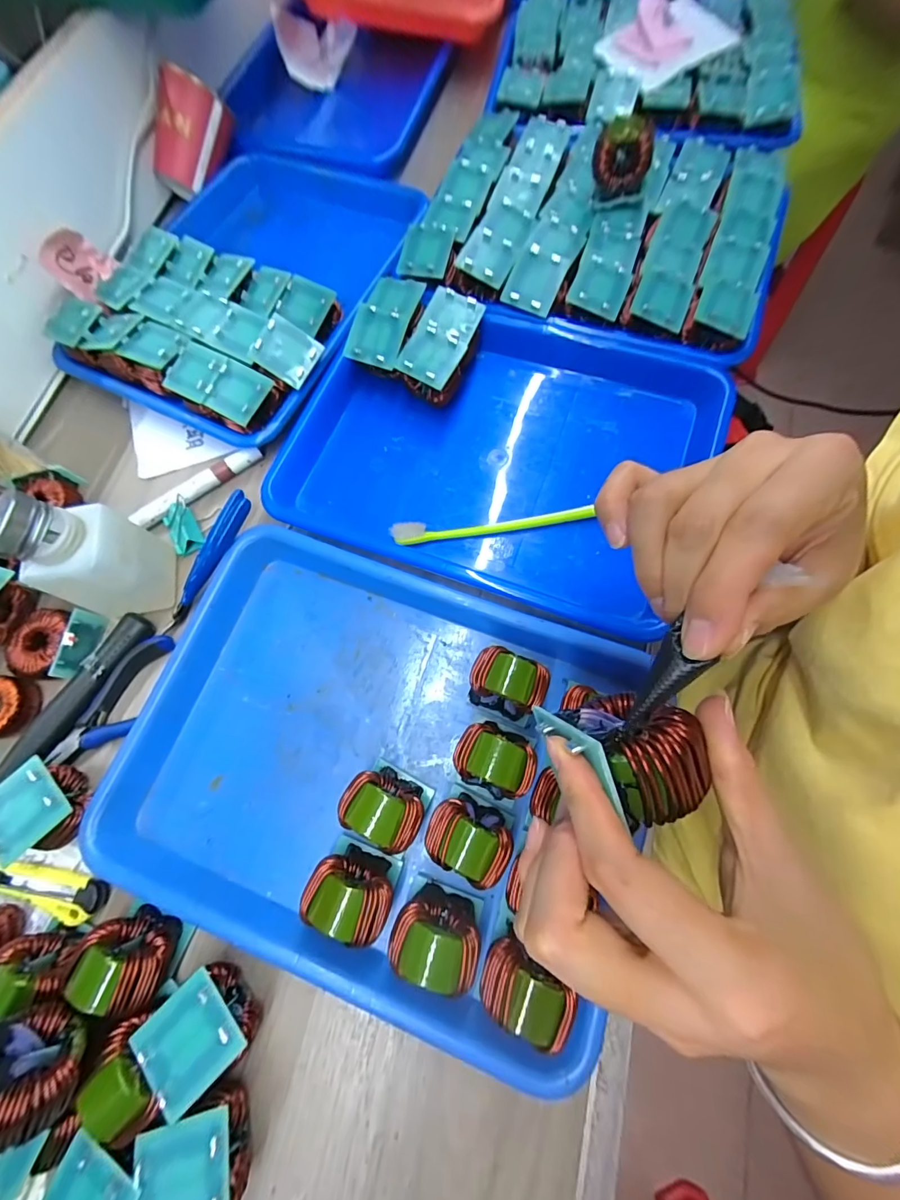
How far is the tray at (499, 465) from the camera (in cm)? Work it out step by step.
Opposite edges: (262, 494), (661, 627)
Real size ≈ 34.4 cm
Size in pixels = √((661 − 262)² + (627 − 494)²) = 421 px
Focal length ≈ 440 px
Depth = focal length × real size ÷ size in pixels = 440 × 34.4 ÷ 421 = 36.0 cm
